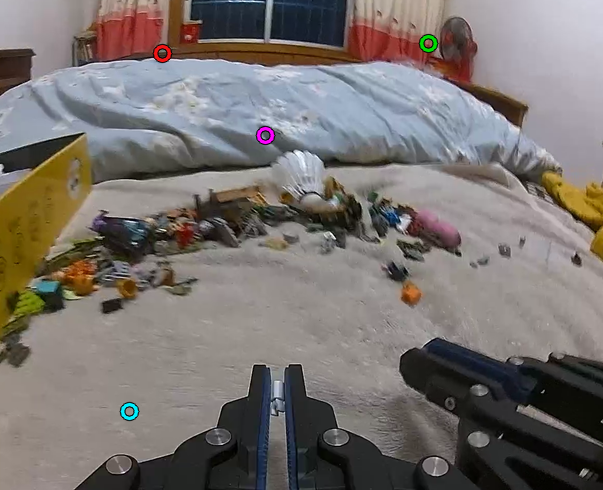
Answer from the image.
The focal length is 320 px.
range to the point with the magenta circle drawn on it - 49.2 cm
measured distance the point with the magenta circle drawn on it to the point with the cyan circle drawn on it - 44.7 cm
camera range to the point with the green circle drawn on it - 229.8 cm
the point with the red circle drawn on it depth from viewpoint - 188.6 cm
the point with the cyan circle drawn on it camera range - 12.9 cm
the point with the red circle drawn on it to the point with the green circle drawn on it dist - 218.6 cm
